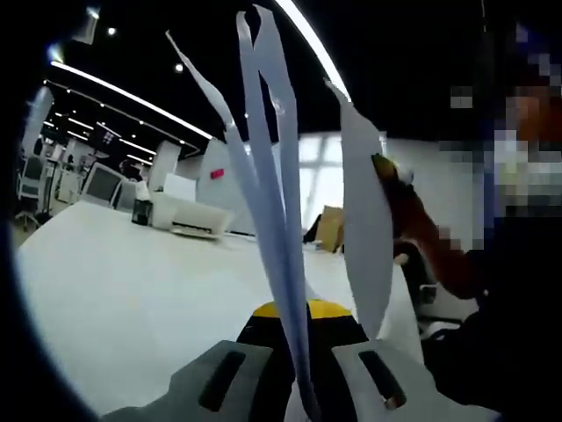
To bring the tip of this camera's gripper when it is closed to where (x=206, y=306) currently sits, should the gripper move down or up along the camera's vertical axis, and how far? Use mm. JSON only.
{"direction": "down", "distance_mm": 80}

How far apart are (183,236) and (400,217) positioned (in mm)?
730

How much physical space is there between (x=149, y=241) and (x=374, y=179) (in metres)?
0.572

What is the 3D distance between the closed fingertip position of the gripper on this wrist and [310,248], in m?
1.532

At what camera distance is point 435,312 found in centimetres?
165.8

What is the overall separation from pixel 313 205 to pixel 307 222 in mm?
300

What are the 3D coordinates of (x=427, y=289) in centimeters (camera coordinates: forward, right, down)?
(138.9, 129.1, 76.9)

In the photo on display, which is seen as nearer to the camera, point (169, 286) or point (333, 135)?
point (169, 286)

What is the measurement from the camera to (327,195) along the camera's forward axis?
9.523ft

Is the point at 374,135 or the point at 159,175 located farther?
the point at 159,175

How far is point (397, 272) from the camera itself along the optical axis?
3.002ft

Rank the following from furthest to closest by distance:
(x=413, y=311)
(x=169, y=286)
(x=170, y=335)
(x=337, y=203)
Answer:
(x=337, y=203) > (x=413, y=311) > (x=169, y=286) > (x=170, y=335)

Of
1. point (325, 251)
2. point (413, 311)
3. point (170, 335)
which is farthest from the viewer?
point (325, 251)

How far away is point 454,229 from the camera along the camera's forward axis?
1798 mm

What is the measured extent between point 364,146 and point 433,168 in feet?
8.928

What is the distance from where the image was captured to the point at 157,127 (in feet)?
11.802

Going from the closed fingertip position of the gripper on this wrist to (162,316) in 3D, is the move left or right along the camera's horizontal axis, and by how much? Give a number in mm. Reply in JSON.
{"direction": "left", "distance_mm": 150}

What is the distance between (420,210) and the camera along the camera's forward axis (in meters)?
0.316

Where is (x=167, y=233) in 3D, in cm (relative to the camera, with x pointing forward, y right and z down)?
(59.4, -51.0, 8.3)

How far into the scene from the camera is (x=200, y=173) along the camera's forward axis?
106.6 centimetres

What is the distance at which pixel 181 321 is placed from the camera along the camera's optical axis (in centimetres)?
15.3

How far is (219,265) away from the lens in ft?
1.436

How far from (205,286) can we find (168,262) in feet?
0.413

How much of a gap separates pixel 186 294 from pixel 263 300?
13.5cm

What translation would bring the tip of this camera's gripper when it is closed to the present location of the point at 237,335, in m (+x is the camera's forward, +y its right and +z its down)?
(0.045, -0.065, 0.089)

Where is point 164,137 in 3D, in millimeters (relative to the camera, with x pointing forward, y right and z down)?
(4256, -4057, -2279)

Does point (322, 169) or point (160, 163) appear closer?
point (322, 169)
